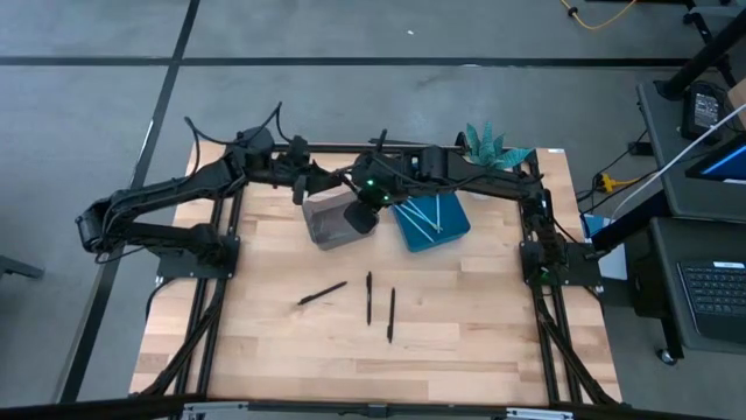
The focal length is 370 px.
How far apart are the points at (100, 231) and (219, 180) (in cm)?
22.8
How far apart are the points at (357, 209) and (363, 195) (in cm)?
5.6
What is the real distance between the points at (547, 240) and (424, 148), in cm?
40.2
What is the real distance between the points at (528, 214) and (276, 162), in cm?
51.0
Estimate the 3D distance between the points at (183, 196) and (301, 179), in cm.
23.3
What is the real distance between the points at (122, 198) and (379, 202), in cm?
47.4
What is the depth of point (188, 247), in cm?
88.8
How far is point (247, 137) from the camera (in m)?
0.72
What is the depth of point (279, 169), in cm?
78.3
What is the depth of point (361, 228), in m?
0.73
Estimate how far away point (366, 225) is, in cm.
73.1
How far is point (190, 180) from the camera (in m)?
0.73
